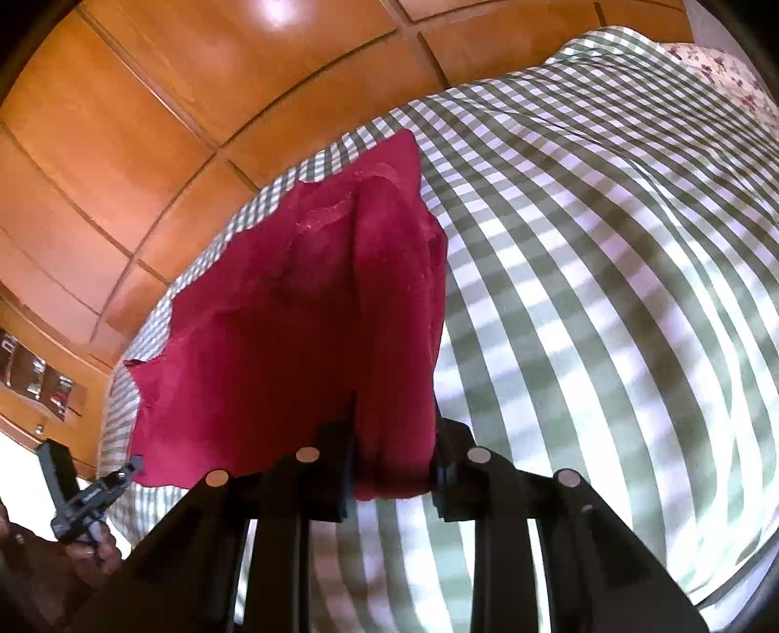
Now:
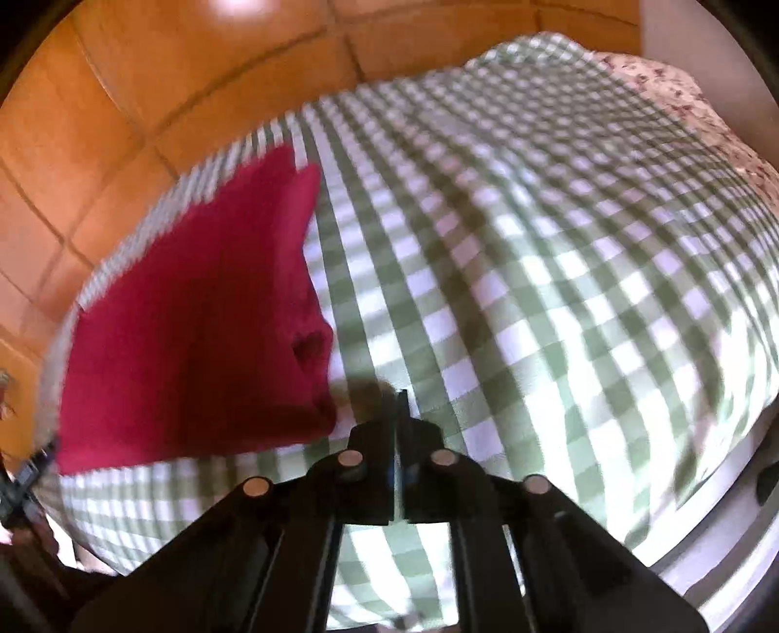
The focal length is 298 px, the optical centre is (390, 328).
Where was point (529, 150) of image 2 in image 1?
[651, 160]
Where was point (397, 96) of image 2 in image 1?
[495, 97]
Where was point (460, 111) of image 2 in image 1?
[566, 114]
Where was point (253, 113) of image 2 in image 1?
[332, 120]
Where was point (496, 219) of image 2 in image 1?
[663, 242]
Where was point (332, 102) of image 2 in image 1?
[425, 104]
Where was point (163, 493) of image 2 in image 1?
hidden
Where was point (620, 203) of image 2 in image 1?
[740, 219]
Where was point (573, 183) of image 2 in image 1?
[700, 198]
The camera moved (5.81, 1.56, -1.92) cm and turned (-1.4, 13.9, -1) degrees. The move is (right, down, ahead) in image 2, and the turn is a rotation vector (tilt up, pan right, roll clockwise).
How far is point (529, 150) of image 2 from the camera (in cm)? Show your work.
Match in image 1: (651, 160)
Lens distortion: too large to triangulate
Depth ≈ 21.0 cm
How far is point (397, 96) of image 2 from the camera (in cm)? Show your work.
Match in image 1: (495, 97)
Lens distortion: too large to triangulate
Depth ≈ 31.1 cm
